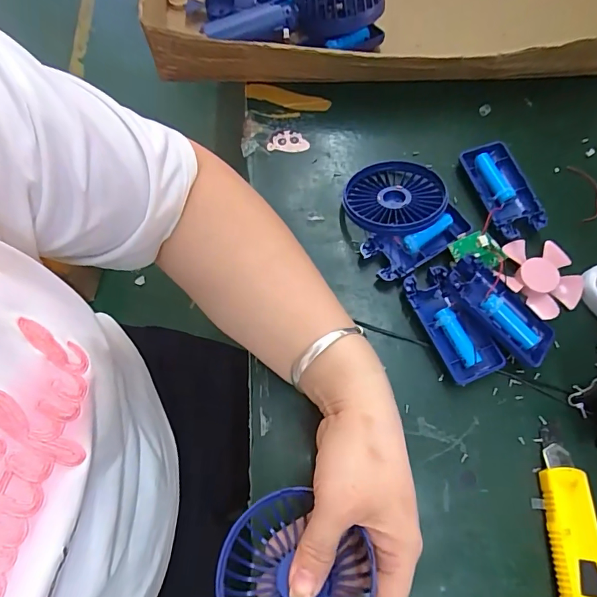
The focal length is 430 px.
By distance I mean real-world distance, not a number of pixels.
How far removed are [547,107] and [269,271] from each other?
0.35 meters

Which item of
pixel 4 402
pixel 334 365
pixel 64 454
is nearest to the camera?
pixel 4 402

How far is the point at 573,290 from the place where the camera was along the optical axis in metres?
0.35

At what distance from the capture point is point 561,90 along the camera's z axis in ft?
1.45

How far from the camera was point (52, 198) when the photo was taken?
0.759 feet

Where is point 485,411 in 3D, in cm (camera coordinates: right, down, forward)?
(14.4, 8.7, 32.6)

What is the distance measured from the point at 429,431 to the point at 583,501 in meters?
0.11

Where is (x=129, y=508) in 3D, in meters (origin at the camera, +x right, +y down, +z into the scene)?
(-0.135, 0.167, 0.339)

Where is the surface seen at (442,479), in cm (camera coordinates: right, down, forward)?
(10.5, 13.2, 30.8)

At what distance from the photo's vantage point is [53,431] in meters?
0.22

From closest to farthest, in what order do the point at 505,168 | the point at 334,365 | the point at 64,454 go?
the point at 64,454, the point at 334,365, the point at 505,168

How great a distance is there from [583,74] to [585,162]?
0.10m

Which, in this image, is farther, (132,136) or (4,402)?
(132,136)

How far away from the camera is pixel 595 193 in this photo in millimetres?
397

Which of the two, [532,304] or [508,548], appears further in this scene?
[532,304]

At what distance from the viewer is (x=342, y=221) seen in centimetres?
39.0

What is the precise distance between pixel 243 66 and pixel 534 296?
0.33 metres

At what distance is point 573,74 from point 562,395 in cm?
32.1

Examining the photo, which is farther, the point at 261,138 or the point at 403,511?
the point at 261,138

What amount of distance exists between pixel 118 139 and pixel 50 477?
19.3 cm

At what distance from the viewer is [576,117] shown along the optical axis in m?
0.43

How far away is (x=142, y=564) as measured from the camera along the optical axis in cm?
34.1

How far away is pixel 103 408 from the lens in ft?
0.85
